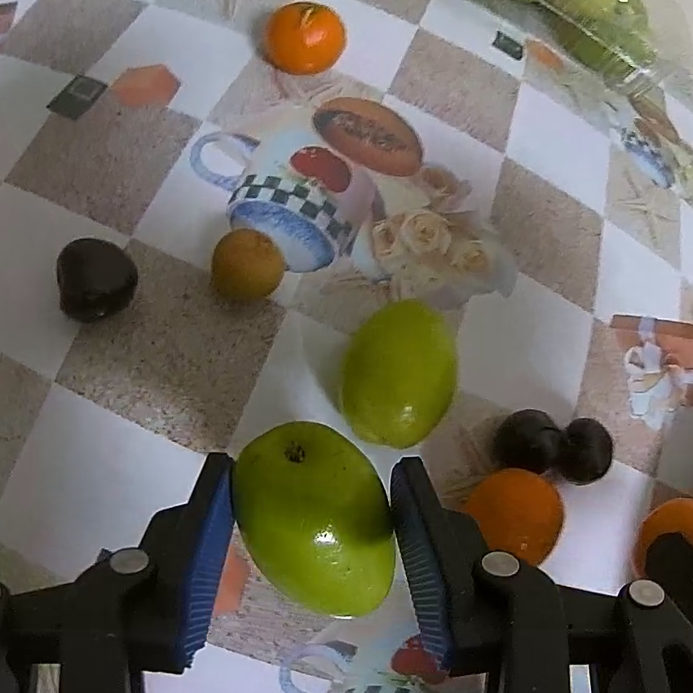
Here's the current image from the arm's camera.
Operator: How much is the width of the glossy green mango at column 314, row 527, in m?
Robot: roughly 0.033 meters
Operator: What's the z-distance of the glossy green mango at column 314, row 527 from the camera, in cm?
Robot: 9.8 centimeters or so.
